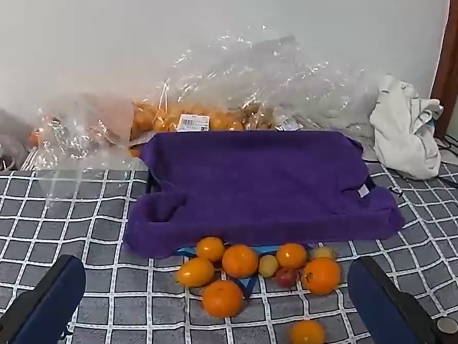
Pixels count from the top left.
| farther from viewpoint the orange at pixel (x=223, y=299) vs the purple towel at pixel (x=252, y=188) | the purple towel |
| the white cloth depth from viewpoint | 499 millimeters |
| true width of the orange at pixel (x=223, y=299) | 42 millimeters |
